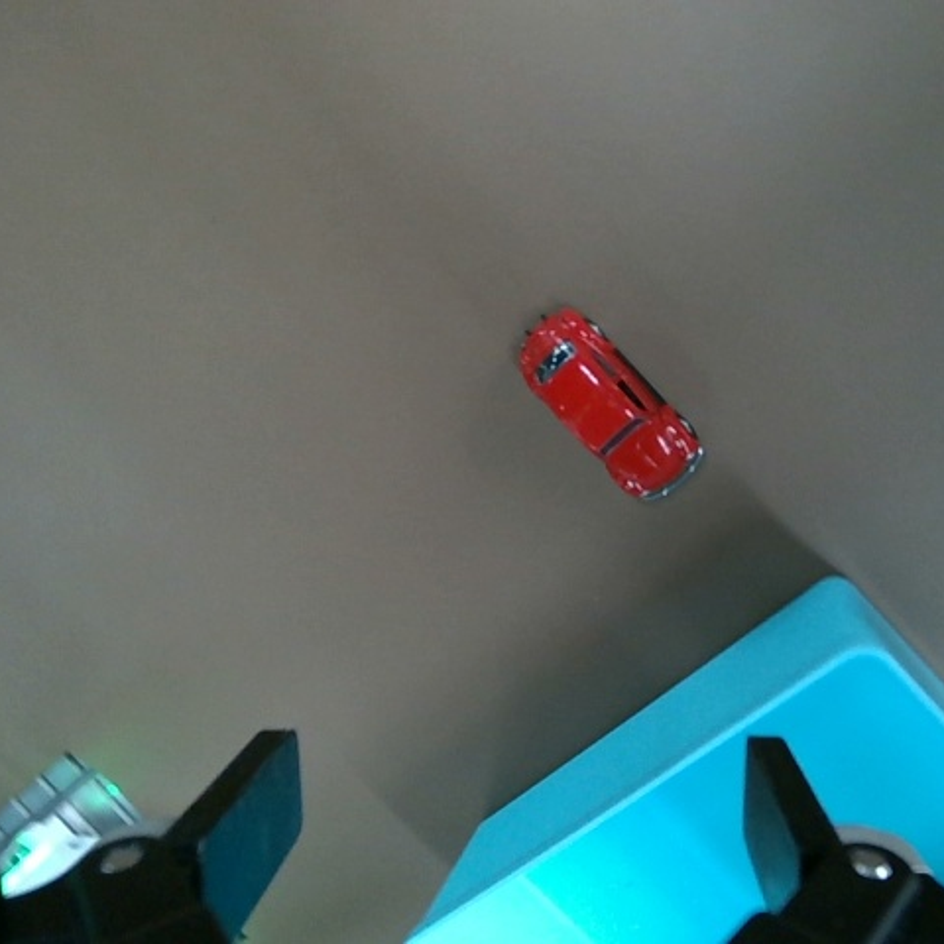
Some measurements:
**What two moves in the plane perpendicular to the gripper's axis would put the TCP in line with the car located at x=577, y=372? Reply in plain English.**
To center the car located at x=577, y=372 on the tool axis, the gripper moves 1.2 centimeters to the right and 8.5 centimeters up.

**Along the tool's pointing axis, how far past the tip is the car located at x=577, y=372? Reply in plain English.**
Along where the gripper points, the separation between its tips and the car located at x=577, y=372 is 22.6 centimeters.

